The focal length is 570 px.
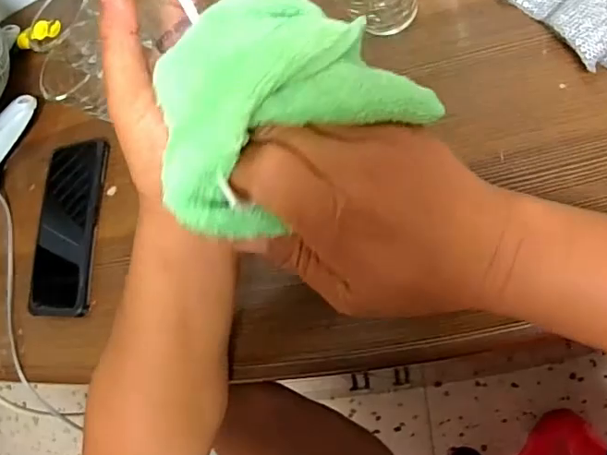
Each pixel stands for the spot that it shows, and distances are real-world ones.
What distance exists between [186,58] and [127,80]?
4.0cm

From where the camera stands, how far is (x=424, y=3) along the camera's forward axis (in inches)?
17.30

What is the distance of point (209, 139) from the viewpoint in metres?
0.221

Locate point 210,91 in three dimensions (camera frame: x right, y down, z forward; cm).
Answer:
(-3.9, -5.5, 22.6)

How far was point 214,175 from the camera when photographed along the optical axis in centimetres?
22.8

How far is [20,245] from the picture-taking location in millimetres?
513

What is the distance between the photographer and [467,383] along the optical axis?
3.607 ft

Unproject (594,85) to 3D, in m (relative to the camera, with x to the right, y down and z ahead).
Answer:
(0.196, -0.092, 0.339)

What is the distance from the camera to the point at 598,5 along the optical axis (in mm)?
333

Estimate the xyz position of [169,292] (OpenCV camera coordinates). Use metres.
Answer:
(-0.074, 0.037, 0.309)

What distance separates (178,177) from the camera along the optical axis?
0.225 m

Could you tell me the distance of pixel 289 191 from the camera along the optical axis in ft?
0.770

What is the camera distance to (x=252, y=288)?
417mm
